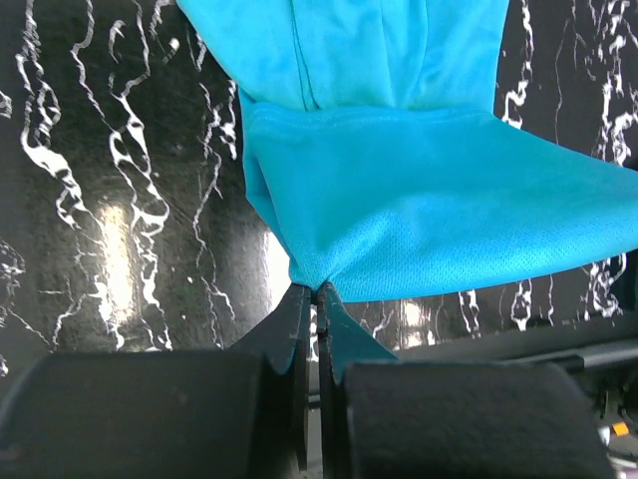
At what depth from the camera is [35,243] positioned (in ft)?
0.89

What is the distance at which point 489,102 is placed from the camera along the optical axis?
339mm

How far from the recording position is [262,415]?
4.4cm

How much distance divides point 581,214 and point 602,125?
11.61 inches

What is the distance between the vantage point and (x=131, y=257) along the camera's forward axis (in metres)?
0.29

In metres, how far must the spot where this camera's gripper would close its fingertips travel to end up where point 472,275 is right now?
0.07

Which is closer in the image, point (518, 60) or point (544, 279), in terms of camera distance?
point (518, 60)

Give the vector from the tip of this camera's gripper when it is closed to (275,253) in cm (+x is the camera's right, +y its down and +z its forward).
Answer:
(-3.5, -1.0, 17.0)

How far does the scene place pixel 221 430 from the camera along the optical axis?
3.1 centimetres

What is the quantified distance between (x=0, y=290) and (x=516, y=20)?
47.9cm

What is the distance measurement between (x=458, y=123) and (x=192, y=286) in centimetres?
24.4

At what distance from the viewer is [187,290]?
0.996ft

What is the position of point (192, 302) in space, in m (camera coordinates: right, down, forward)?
(-0.100, 0.047, 0.305)

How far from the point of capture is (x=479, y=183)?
216 mm

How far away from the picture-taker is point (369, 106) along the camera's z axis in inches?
11.88

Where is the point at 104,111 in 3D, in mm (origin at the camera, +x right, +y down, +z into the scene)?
(-155, -94, 275)

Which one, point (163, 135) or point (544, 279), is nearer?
point (163, 135)

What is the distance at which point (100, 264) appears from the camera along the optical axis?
0.934 ft

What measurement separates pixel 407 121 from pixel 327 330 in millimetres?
241

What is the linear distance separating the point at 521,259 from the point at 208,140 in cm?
23.2

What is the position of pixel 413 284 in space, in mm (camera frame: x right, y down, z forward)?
(38, 17, 161)

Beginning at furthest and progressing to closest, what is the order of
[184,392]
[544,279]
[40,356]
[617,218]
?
[544,279] > [40,356] > [617,218] > [184,392]

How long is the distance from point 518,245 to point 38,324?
1.035 feet

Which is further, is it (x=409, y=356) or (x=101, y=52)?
(x=409, y=356)

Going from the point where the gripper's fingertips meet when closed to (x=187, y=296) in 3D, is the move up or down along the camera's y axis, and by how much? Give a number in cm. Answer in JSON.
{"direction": "down", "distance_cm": 2.3}

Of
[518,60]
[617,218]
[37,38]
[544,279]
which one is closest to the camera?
[617,218]

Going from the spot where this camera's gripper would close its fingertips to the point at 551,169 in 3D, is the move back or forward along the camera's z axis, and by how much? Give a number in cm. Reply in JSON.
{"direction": "forward", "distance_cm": 7.5}
